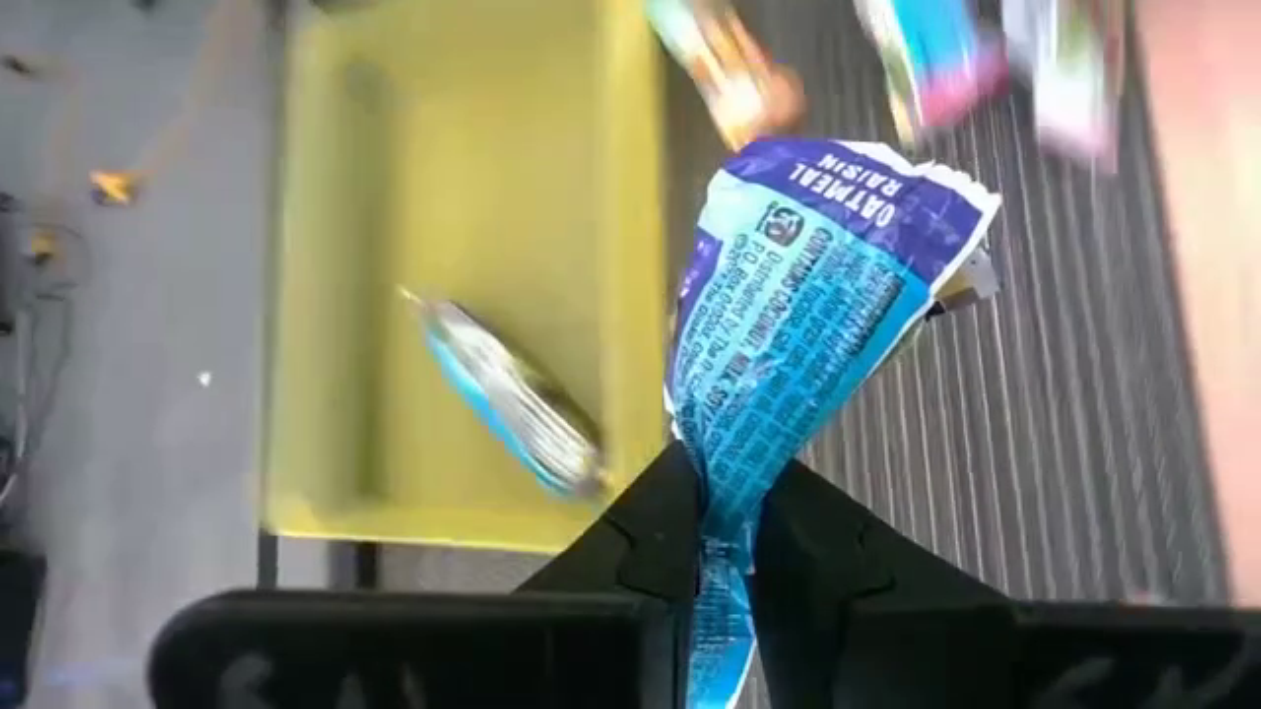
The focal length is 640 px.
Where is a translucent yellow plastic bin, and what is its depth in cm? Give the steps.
Pixel: (469, 184)
Edge pixels: (274, 275), (663, 275)
Span in pixels = 663 - 274 = 389 px
Actual span: about 19.3 cm
Distance from the camera = focal length * actual span / span in pixels = 640 * 19.3 / 389 = 31.8 cm
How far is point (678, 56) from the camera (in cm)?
28.9
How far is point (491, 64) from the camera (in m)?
0.34
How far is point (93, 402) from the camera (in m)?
2.12
